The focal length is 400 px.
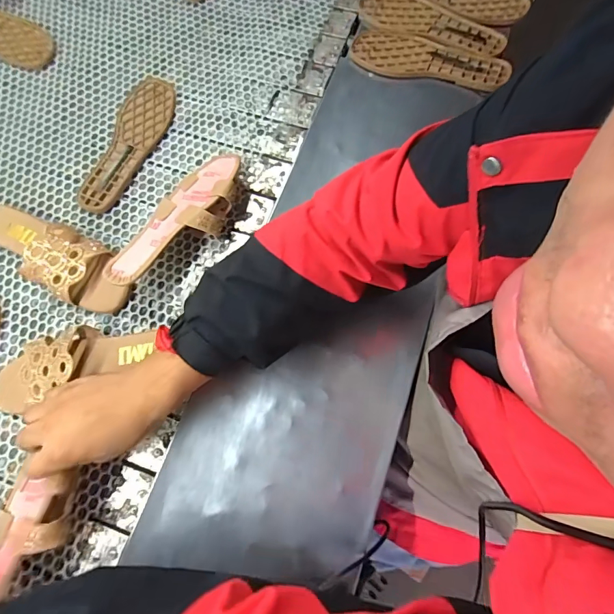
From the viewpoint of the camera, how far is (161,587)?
13.09 inches

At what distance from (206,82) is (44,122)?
0.267m

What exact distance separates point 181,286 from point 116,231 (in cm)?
13.7

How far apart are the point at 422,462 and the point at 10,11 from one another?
1.002m

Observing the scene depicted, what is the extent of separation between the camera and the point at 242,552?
0.452 meters

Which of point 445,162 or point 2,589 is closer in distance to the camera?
point 445,162

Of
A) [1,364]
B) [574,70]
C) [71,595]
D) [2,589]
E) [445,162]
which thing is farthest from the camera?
[1,364]

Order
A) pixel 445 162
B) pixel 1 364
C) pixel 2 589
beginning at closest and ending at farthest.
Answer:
pixel 445 162 < pixel 2 589 < pixel 1 364

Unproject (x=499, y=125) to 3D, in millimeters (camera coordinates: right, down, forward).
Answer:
(130, -123, 260)

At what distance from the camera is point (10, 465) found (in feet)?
1.659

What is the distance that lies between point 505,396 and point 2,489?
1.851 ft

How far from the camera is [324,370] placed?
493 millimetres

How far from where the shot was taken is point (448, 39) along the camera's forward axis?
59.0 cm

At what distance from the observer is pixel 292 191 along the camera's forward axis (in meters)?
0.573

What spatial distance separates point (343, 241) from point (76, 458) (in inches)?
13.02

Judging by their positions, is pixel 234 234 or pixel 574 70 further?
pixel 234 234

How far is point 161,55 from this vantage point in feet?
2.154

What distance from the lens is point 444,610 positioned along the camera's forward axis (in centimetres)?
27.9

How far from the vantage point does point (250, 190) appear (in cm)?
59.0

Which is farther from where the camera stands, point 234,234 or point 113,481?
point 234,234

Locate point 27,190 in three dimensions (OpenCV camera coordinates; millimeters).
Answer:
(-424, -179, 605)

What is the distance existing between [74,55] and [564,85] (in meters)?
0.768

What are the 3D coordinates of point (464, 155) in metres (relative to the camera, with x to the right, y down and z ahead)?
(0.119, -0.115, 0.293)
